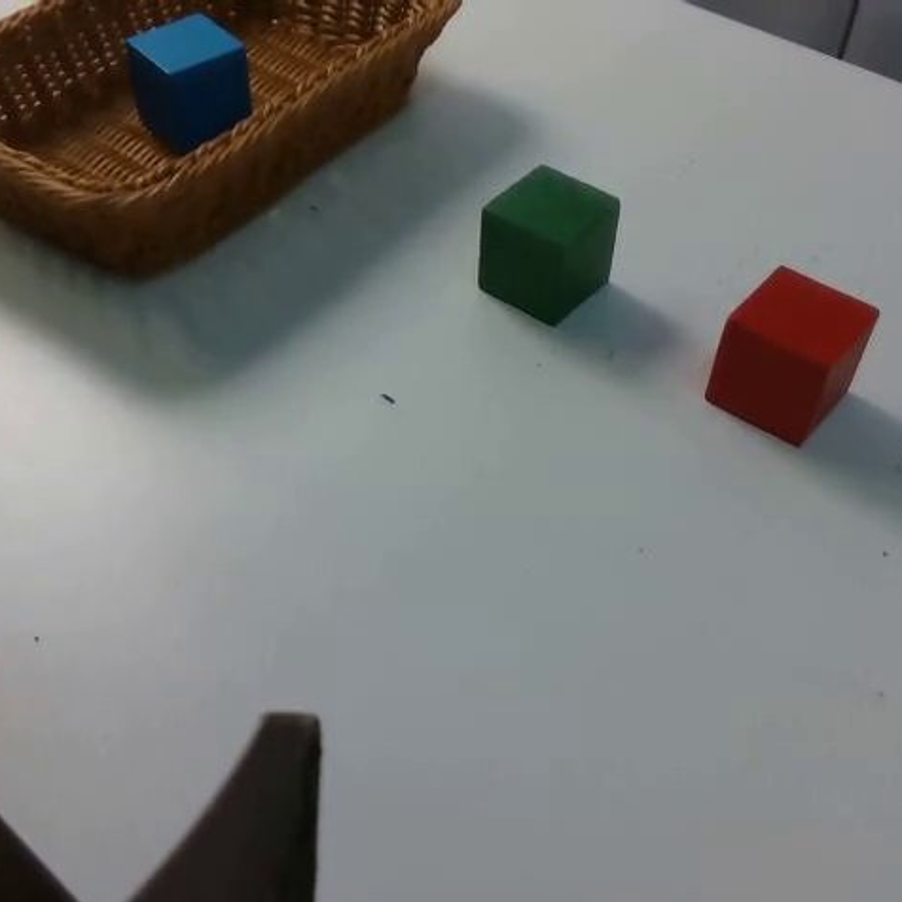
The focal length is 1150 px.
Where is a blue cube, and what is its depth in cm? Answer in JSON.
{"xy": [188, 65], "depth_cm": 63.8}
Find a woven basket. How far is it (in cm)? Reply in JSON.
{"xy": [23, 103], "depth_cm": 68.3}
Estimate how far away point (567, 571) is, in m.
0.490
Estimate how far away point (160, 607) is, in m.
0.481
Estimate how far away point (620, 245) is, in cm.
63.6
